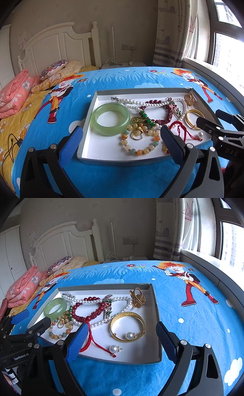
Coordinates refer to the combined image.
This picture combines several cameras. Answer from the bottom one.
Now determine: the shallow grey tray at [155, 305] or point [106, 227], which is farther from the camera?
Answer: point [106, 227]
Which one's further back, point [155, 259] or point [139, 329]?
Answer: point [155, 259]
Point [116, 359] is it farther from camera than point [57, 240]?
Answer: no
